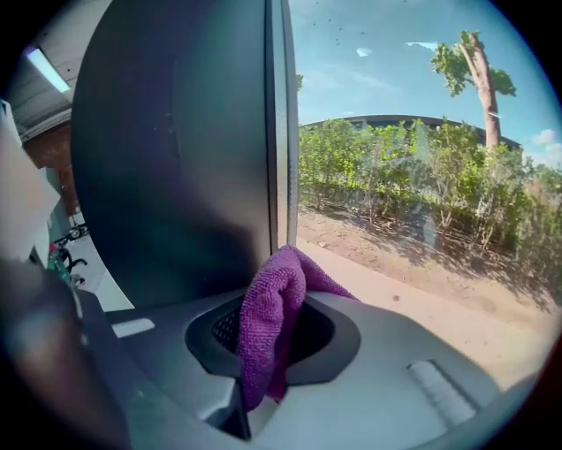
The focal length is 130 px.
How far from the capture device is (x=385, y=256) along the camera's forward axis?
52.0 cm

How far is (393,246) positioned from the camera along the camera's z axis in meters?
0.593

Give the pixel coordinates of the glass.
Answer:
[423,174]

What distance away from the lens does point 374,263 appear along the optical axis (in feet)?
1.591

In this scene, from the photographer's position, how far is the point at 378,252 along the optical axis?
55.6cm

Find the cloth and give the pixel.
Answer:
(276, 299)

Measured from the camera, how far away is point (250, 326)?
0.191 ft

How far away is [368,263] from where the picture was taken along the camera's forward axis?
486 mm

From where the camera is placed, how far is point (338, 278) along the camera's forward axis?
0.329m

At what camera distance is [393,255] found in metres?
0.521
